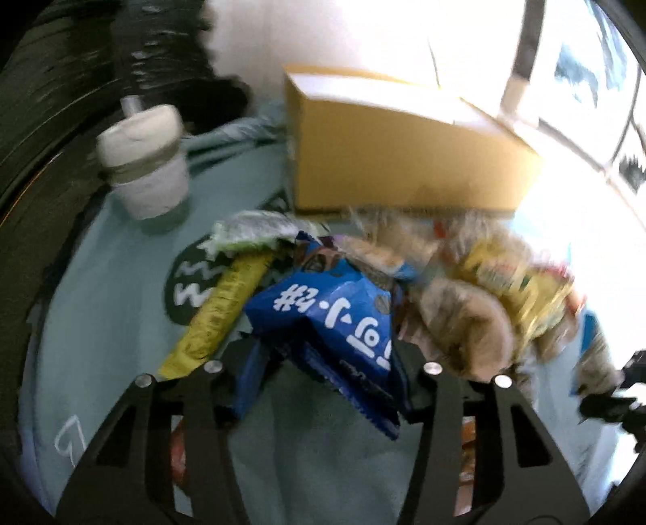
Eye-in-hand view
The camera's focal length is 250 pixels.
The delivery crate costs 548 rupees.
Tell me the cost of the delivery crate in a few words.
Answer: 548 rupees
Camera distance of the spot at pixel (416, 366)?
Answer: Approximately 0.079 meters
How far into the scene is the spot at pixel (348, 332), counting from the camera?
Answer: Approximately 0.089 meters
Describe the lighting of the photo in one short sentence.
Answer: Bright light washes out the right side, while the left edge is dark.
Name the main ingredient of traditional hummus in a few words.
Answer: Chickpeas
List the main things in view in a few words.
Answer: Cardboard box, white container, blue packet, yellow wrapper, assorted packets, gripper
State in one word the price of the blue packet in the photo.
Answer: Unknown
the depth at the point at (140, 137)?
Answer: Approximately 0.141 meters
